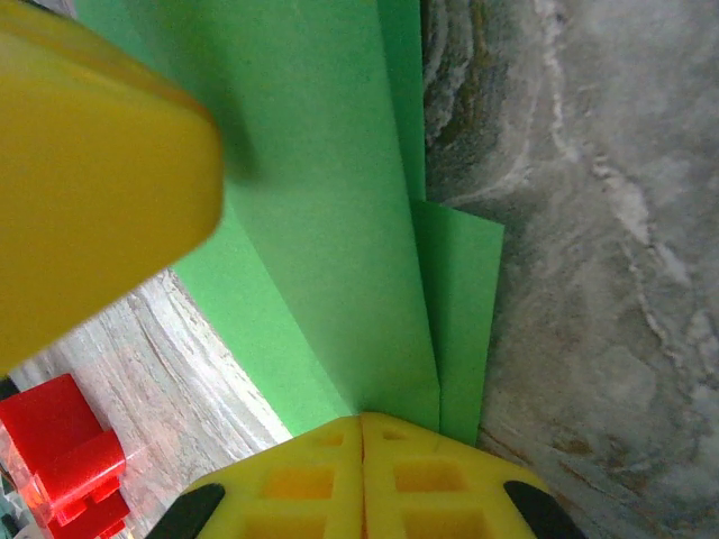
Operator: How far must I translate sideways so my jaws align with the thin bright green paper sheet near [306, 281]? In mm, please. Tell me briefly.
Robot: About 11 millimetres left.
